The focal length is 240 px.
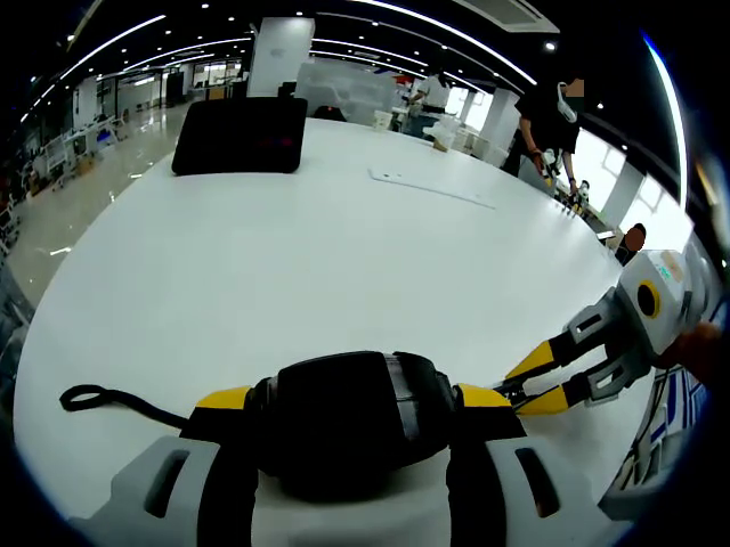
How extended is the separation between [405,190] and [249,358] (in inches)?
14.35

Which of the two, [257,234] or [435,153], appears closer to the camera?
[257,234]

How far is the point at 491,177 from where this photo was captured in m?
0.756

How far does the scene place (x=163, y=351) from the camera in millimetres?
127

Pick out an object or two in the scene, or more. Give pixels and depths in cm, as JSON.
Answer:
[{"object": "black rubbery tape measure case", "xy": [338, 429], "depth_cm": 6.1}]

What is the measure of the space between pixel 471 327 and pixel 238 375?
202 mm

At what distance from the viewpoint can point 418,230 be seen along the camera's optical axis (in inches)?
12.23

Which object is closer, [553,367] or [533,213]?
[553,367]

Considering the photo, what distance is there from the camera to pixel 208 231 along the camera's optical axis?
224 mm

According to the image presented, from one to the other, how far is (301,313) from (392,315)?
0.248 ft

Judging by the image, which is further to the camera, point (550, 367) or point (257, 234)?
point (257, 234)

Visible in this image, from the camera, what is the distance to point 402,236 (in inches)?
11.41

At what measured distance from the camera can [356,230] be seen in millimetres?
278

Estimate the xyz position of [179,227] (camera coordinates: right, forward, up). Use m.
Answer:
(-0.209, 0.219, 0.060)

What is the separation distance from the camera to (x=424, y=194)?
0.415m

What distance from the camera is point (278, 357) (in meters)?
0.154

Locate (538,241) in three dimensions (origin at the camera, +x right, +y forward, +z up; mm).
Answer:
(414, 438, 87)

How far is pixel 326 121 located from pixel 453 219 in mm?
713
